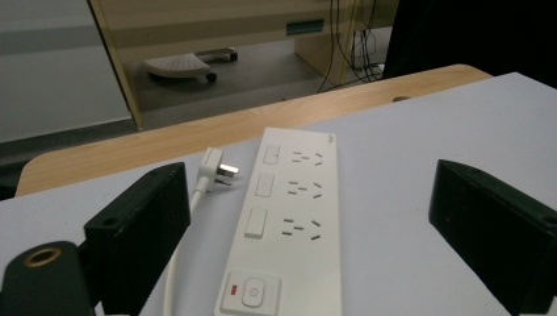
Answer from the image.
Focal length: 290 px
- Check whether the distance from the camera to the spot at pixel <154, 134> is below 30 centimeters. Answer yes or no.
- No.
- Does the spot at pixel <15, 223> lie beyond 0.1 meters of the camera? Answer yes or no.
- Yes.
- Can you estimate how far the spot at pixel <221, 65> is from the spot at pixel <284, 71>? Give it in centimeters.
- Straight line: 43.5 centimeters.
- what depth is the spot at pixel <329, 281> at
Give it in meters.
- Depth: 0.206 meters.
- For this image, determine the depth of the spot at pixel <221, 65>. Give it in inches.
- It's about 76.2 inches away.
